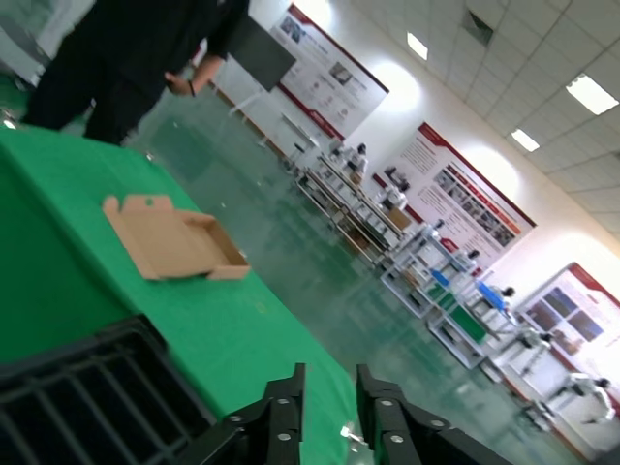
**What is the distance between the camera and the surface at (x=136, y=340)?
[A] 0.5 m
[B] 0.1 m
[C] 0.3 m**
[A]

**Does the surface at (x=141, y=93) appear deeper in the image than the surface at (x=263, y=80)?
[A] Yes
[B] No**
[B]

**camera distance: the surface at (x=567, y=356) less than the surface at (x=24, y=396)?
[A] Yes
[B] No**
[B]

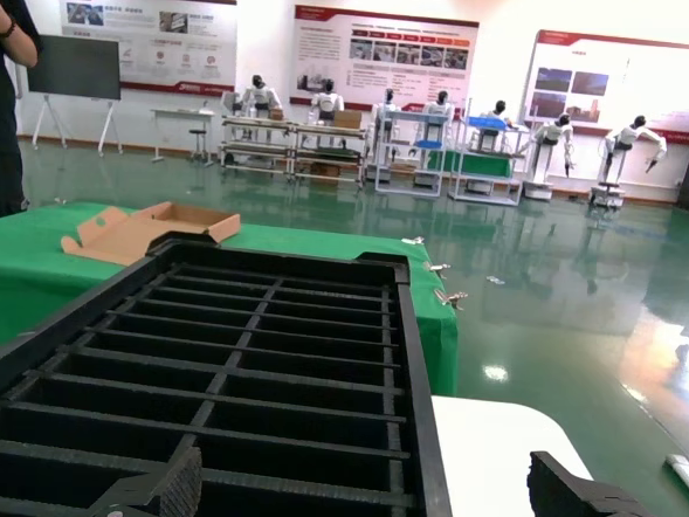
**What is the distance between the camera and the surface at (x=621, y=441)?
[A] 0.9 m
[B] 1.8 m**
[B]

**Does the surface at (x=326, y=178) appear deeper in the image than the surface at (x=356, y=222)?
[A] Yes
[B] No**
[A]

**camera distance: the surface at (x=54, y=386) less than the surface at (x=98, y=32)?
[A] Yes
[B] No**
[A]

